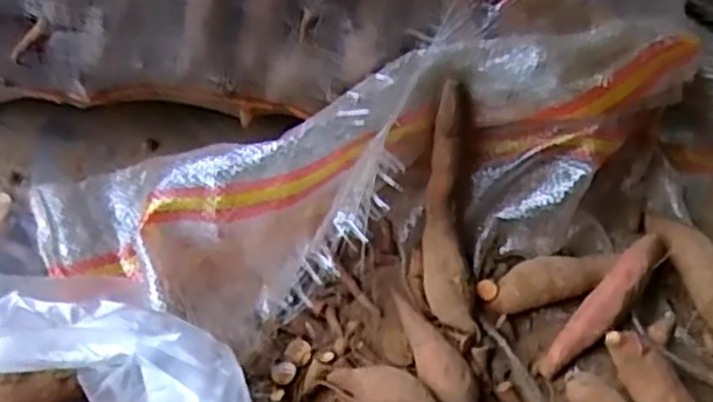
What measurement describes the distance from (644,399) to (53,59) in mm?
427

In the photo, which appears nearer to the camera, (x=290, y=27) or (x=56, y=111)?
(x=290, y=27)

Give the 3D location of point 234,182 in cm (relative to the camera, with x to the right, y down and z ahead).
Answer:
(-7.5, -1.1, 45.6)

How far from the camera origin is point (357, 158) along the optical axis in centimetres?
47.5

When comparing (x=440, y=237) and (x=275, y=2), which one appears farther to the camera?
(x=440, y=237)

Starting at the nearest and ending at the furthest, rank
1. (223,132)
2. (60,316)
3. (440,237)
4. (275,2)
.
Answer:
1. (60,316)
2. (275,2)
3. (440,237)
4. (223,132)

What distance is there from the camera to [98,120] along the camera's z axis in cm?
56.2

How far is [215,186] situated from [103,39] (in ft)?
0.37

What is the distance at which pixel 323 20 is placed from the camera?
1.470ft

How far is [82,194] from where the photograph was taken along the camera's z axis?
1.659 feet

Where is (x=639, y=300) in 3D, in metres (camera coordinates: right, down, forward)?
(0.198, 0.070, 0.516)

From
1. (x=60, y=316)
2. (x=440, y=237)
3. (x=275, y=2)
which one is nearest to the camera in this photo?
(x=60, y=316)

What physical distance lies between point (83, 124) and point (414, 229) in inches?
10.36

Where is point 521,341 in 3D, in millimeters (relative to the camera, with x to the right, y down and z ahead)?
(113, 96, 504)

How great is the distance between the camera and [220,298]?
0.48 metres

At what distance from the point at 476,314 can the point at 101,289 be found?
0.24 metres

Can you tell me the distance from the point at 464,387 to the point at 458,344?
3.5 cm

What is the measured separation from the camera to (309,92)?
49.7cm

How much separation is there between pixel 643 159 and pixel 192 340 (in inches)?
14.31

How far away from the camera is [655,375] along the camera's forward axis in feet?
1.52

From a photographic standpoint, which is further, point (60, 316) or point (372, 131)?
point (372, 131)

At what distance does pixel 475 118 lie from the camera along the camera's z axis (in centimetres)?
48.8

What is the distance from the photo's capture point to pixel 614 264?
50.2 cm
